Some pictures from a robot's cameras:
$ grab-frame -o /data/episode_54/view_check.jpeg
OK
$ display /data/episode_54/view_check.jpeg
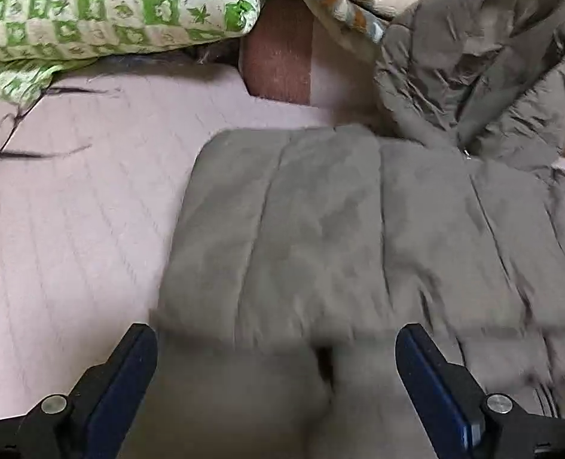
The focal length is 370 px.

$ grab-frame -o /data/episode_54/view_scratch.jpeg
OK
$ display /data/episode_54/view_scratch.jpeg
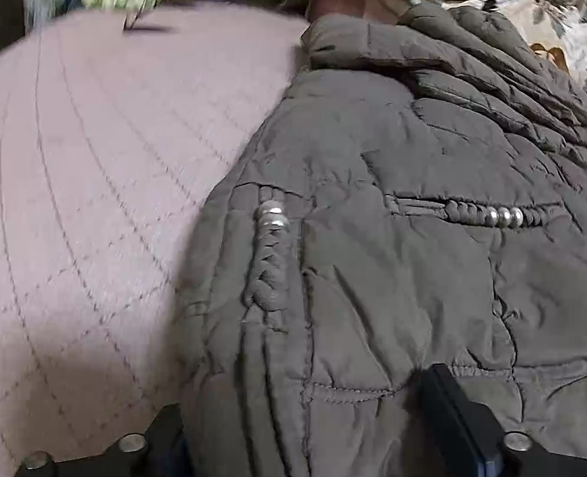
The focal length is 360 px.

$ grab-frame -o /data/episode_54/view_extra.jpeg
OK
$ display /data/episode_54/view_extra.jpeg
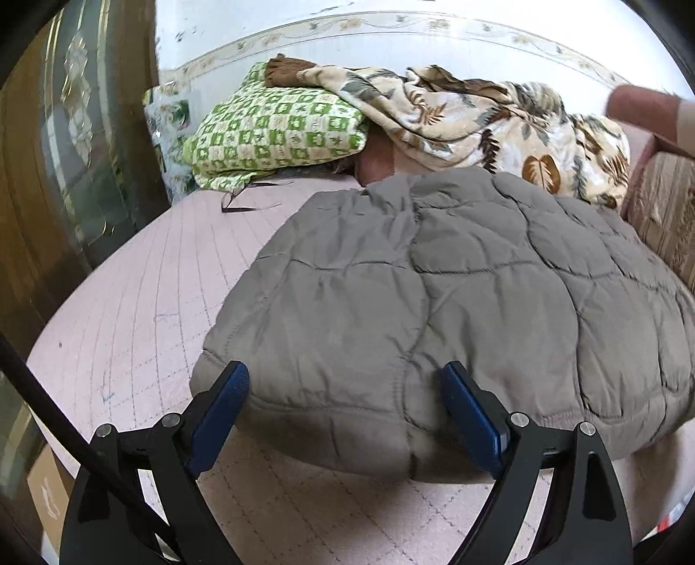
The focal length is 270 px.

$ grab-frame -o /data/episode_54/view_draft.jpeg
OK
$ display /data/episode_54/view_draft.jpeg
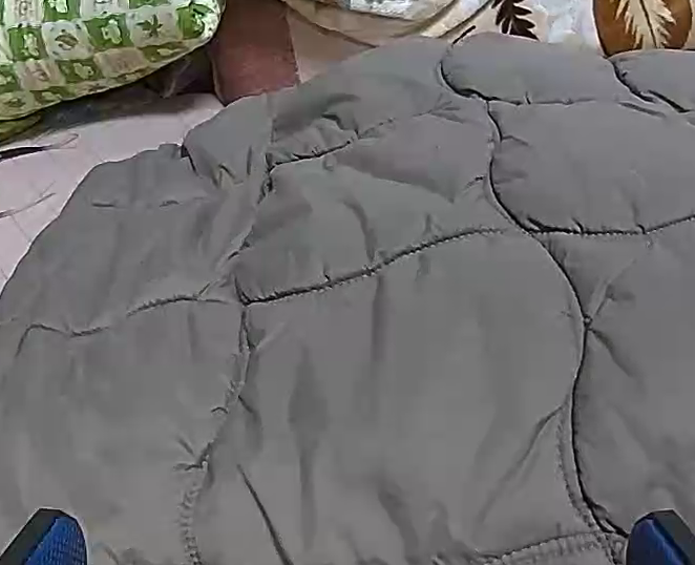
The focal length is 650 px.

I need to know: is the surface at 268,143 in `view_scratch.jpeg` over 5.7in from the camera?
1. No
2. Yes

2

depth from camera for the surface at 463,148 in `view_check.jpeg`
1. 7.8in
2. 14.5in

2

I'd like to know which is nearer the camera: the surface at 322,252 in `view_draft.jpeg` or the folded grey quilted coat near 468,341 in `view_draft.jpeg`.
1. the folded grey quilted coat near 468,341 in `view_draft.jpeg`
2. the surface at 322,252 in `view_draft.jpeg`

1

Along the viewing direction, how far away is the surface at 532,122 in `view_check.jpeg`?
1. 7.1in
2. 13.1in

2

